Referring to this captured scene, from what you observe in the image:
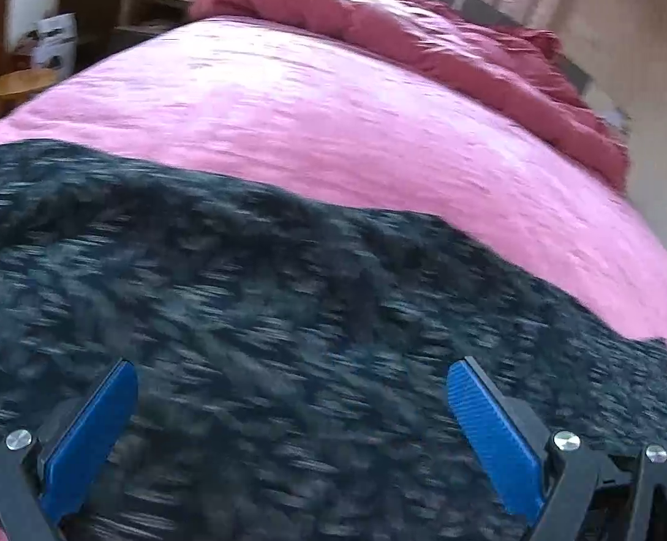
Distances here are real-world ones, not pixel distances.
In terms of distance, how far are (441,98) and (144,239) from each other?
0.791 metres

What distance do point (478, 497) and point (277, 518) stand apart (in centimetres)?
9.0

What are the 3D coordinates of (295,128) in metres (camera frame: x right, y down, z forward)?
(-0.035, -0.138, 0.347)

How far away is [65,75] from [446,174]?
1.469 meters

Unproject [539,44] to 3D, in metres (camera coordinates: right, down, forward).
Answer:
(1.036, -1.062, 1.381)

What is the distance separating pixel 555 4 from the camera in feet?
4.687

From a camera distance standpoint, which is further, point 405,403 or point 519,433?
point 405,403

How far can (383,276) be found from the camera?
0.221 meters

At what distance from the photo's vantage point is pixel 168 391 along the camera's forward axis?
4.71 inches

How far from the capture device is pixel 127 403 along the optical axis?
92 mm

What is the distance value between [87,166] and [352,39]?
978 mm

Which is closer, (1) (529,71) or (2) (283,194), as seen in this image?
(2) (283,194)

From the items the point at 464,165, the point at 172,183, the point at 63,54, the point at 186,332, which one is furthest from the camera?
the point at 63,54

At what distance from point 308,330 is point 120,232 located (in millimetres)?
102

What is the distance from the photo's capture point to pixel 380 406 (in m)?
0.153

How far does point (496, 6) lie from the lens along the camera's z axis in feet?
4.898

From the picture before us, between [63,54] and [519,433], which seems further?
[63,54]

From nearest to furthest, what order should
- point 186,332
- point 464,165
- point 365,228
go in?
point 186,332, point 365,228, point 464,165

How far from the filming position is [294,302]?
0.581ft

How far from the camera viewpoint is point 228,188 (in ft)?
0.667

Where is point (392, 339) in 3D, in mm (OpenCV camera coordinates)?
(31, 35, 190)

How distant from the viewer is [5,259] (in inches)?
4.80

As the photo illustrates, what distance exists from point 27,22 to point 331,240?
1474 millimetres
